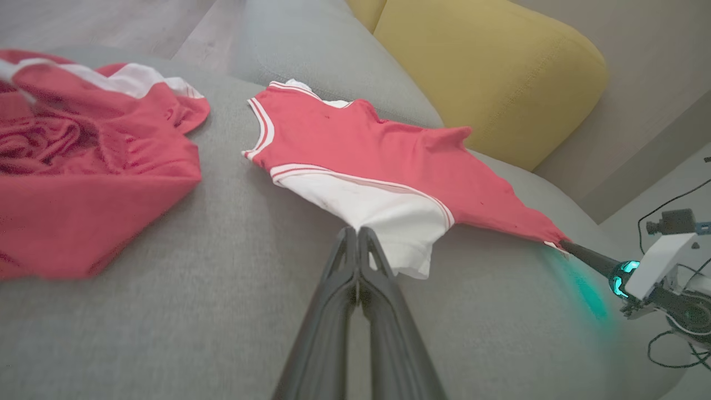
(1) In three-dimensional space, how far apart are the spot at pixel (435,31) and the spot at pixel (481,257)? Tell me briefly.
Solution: roughly 0.966m
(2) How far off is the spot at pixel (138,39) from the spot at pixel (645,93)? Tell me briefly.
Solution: Approximately 1.715m.
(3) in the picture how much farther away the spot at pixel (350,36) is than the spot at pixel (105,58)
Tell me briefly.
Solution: About 0.590m.
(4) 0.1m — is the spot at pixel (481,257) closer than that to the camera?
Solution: no
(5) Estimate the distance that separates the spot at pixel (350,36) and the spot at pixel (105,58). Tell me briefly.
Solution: Looks like 0.760m.
